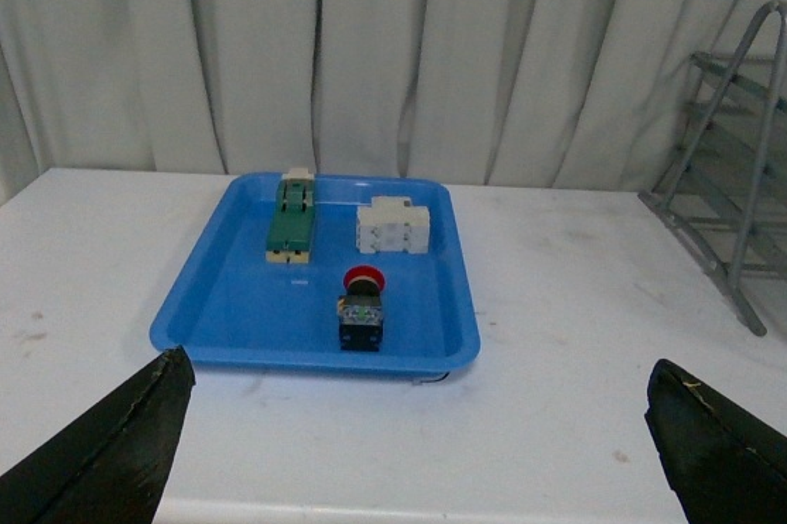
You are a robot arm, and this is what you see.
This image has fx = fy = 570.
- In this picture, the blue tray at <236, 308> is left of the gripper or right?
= left
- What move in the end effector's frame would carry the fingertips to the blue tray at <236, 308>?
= left: 12.2 cm, then down: 25.0 cm, then forward: 34.1 cm
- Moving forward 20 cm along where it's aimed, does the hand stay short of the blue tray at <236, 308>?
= yes
